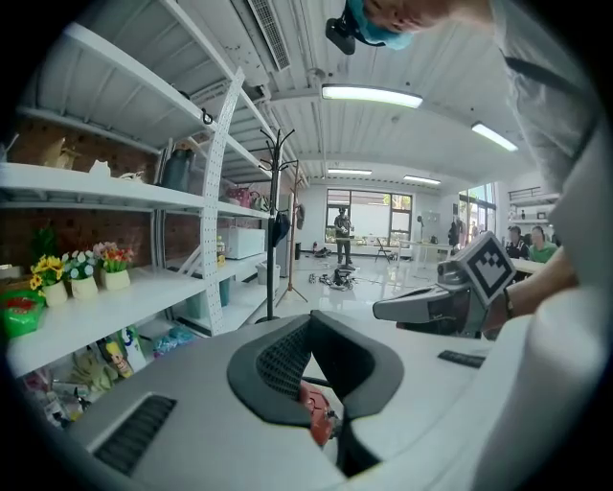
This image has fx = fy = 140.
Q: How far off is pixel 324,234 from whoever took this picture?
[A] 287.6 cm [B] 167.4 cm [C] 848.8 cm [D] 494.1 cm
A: [D] 494.1 cm
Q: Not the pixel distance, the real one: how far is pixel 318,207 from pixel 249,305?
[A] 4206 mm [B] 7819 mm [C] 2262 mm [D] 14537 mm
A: [A] 4206 mm
